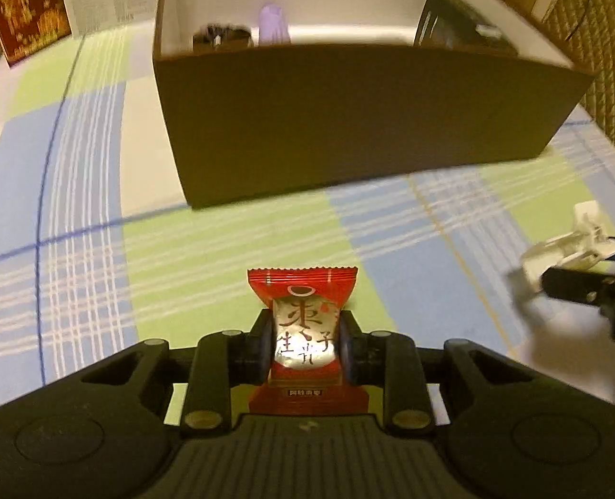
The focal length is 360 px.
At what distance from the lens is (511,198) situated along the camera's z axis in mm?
272

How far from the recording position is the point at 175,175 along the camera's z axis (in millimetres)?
244

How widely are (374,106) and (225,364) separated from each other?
166mm

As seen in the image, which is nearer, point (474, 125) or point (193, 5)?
point (474, 125)

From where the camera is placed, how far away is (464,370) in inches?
3.06

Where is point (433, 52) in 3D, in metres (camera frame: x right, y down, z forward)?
(0.068, -0.105, 0.161)

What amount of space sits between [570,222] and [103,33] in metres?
0.572

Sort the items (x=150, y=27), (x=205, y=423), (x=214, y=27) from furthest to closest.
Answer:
1. (x=150, y=27)
2. (x=214, y=27)
3. (x=205, y=423)

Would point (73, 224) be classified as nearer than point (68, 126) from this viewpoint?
Yes

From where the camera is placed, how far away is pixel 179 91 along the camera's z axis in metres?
0.148

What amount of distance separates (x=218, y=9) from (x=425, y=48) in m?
0.269

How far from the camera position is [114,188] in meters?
0.233

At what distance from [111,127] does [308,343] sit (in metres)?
0.253

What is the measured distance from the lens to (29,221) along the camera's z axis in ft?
0.686

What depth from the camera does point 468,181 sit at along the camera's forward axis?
0.903ft

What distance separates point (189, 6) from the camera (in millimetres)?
297

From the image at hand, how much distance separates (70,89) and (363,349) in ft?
1.216

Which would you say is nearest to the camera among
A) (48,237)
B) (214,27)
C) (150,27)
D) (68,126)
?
(48,237)

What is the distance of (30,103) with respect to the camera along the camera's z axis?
266 mm

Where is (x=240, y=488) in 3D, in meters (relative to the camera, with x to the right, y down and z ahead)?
(-0.010, 0.037, 0.045)

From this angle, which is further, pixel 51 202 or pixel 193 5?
pixel 193 5

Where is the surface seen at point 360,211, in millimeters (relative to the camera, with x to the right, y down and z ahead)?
(37, -27, 249)

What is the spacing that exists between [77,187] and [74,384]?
0.220 m
